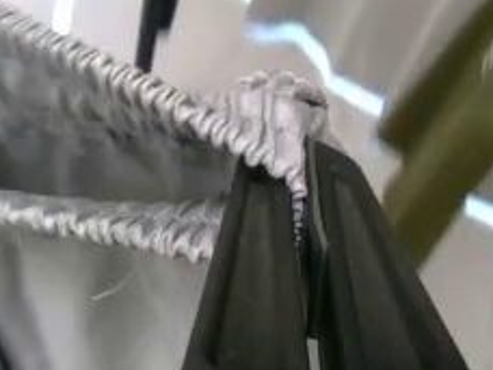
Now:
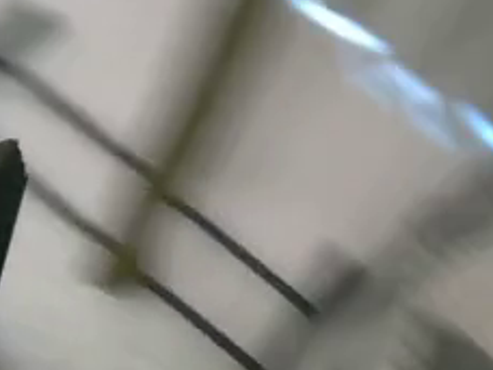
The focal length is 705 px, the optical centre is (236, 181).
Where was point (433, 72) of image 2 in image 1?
out of view
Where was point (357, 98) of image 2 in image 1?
[482, 274]
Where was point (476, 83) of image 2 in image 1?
out of view
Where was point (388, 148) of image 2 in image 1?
out of view
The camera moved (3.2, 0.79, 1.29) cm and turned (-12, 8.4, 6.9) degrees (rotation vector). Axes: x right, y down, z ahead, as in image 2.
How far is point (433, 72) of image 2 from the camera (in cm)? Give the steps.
Same point in image 1: out of view, so can't triangulate
Depth by eye ≈ 144.6 cm
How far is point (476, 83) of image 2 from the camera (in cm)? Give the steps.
Same point in image 1: out of view, so can't triangulate
Depth by eye ≈ 139.4 cm
